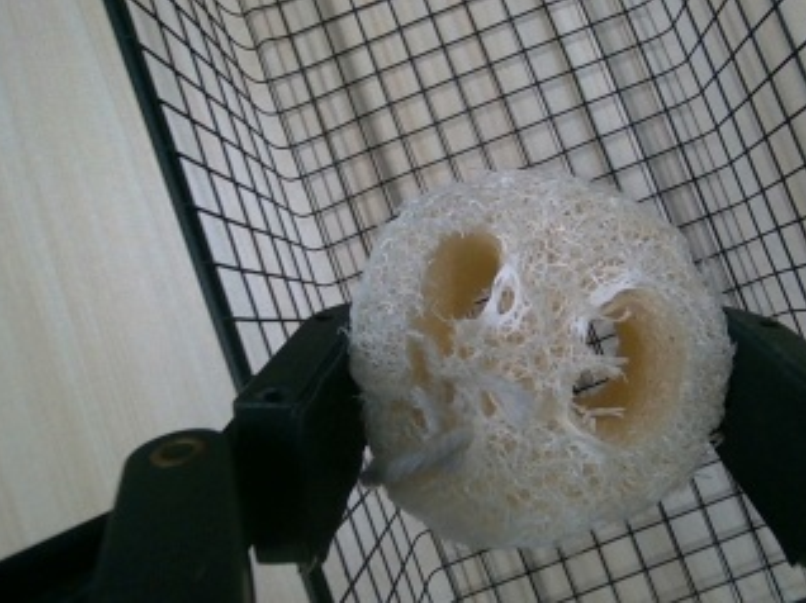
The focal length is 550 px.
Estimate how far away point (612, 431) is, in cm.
7.2
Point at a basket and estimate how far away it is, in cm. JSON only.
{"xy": [328, 102], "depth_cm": 19.9}
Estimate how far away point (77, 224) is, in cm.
20.1
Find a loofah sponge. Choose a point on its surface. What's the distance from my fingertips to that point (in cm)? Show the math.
Where the fingertips would meet: at (526, 330), depth ~ 11.2 cm
Loofah sponge: at (523, 262), depth ~ 7.4 cm
Forward = object depth - fingertip depth = 7.4 - 11.2 = -3.8 cm
Right of the fingertips ~ -0.3 cm
Down from the fingertips ~ -1.1 cm
Distance = sqrt(forward**2 + right**2 + down**2) = sqrt((-3.8)**2 + (-0.3)**2 + (-1.1)**2) = 4.0 cm
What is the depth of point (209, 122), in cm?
20.1
